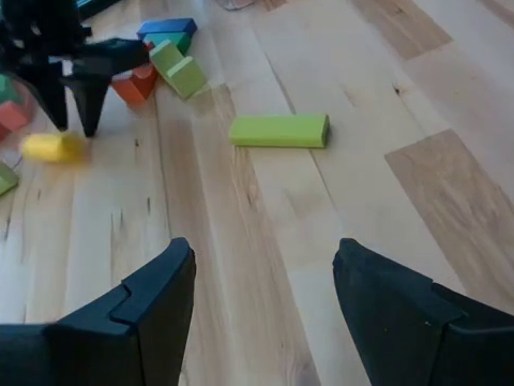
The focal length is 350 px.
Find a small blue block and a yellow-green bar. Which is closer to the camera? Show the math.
Small blue block: pixel (183, 25), depth: about 38.6 cm
Yellow-green bar: pixel (298, 130), depth: about 25.6 cm
Compare the depths: 25.6 < 38.6
Closer: yellow-green bar
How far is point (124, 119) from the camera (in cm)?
36.5
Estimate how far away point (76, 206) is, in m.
0.323
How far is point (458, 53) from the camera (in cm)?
25.4
